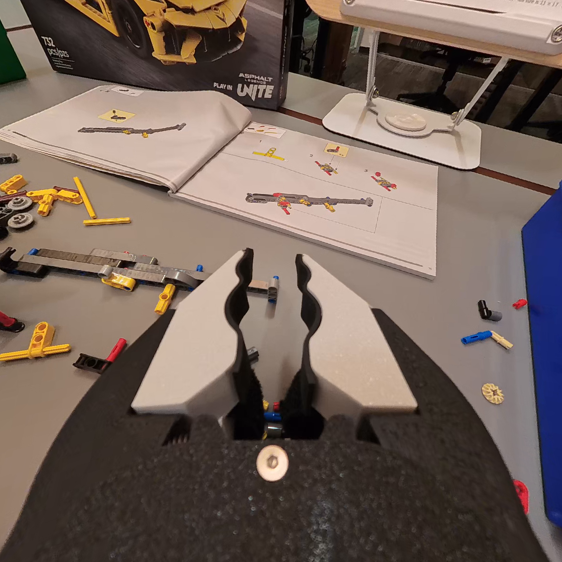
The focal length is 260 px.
Which is nearer to the camera, would you say: the blue bin at (558, 308) or the surface at (455, 282)?

the blue bin at (558, 308)

Is the camera more than 5 inches away from the gray beam assembly at (108, 268)?

yes

Between the surface at (348, 271) and the surface at (103, 395), which is nearer the lens?

the surface at (103, 395)

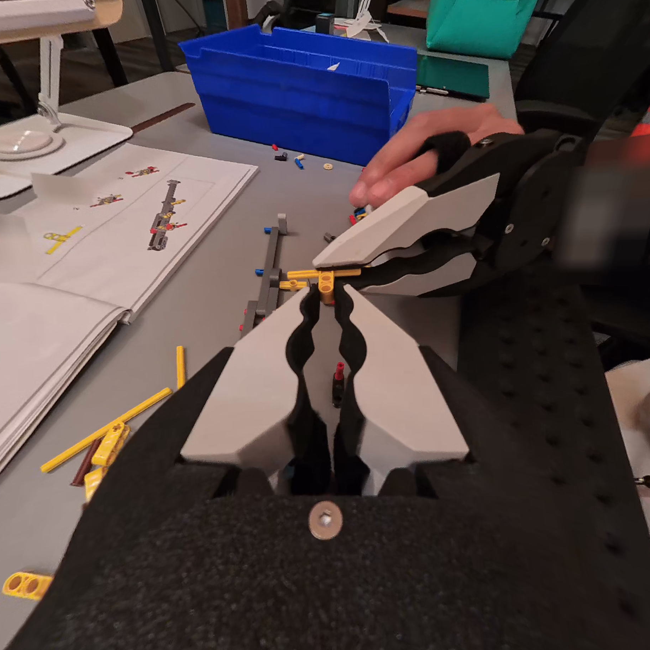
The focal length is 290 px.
Which is nearer to the camera, would you say: the surface at (150, 284) or the blue bin at (303, 98)?

the surface at (150, 284)

Is the camera more than 18 inches away from the open instruction booklet at (119, 216)?

no

Between the surface at (510, 472) and the thin axle at (307, 274), which is nearer the lens?

the surface at (510, 472)

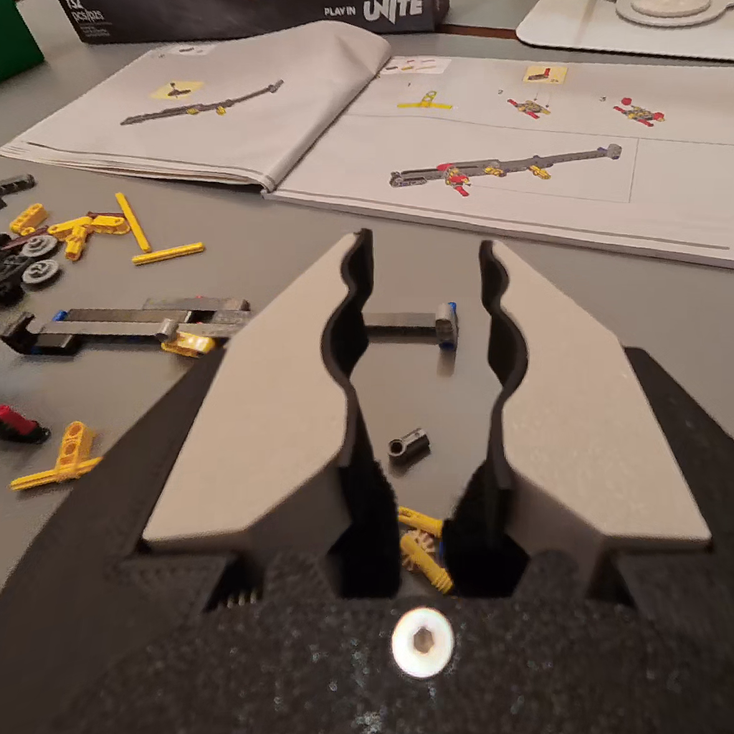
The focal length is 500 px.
Which is nearer to the camera, would you say: the instruction booklet at (417, 139) or the small black connector at (409, 445)?

the small black connector

Is the camera more than 4 inches away from the surface at (377, 399)?

yes

Between the surface at (405, 64) and the surface at (318, 511), which is nearer the lens?

the surface at (318, 511)

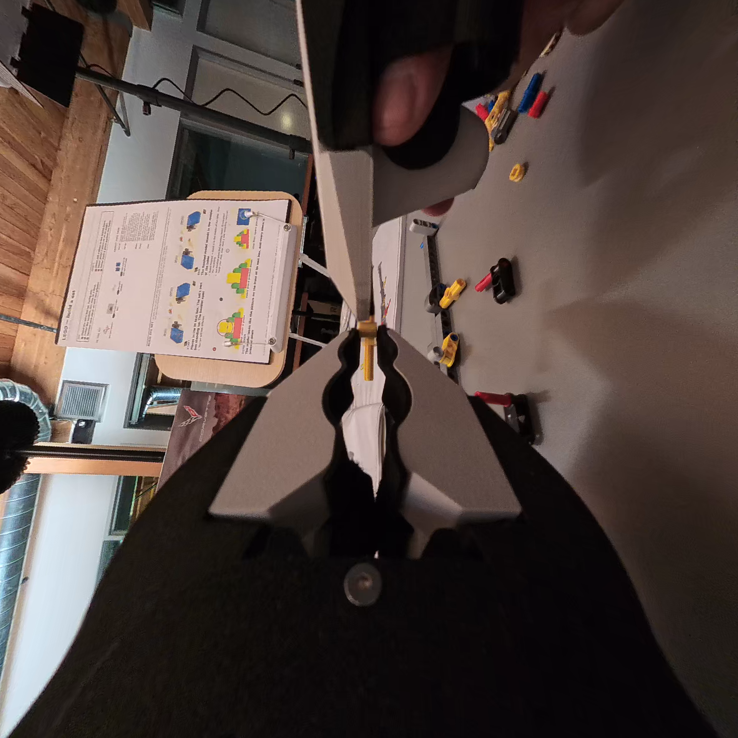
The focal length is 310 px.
Which is nearer to the camera, would you say: the long grey beam assembly at (437, 295) or the grey tabletop at (619, 359)?

the grey tabletop

Is the camera more than 10 inches away from the stand at (208, 371)?

yes

Between the surface at (378, 202) and the surface at (14, 127), which is nearer the lens?

the surface at (378, 202)

